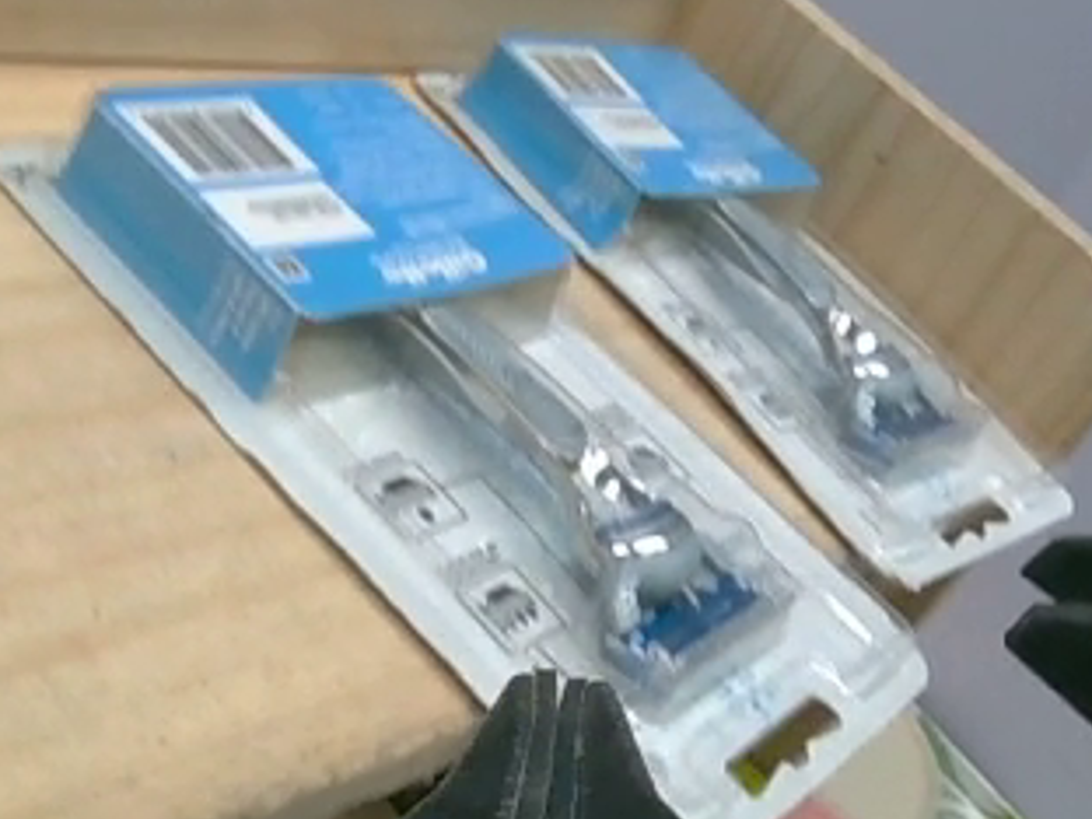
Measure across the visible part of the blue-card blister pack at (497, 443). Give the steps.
Real size ≈ 18.7 cm
Edges: (156, 89), (818, 778)
Size in pixels = √((818 − 156)² + (778 − 89)²) = 955 px
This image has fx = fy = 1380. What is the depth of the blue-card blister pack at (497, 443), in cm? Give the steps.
Distance = focal length × real size ÷ size in pixels = 1380 × 18.7 ÷ 955 = 27.0 cm
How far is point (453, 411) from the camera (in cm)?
27.1
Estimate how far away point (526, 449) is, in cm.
26.3
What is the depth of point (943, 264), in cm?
40.4
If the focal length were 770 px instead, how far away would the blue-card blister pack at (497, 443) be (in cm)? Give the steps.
Distance = focal length × real size ÷ size in pixels = 770 × 18.7 ÷ 955 = 15.1 cm
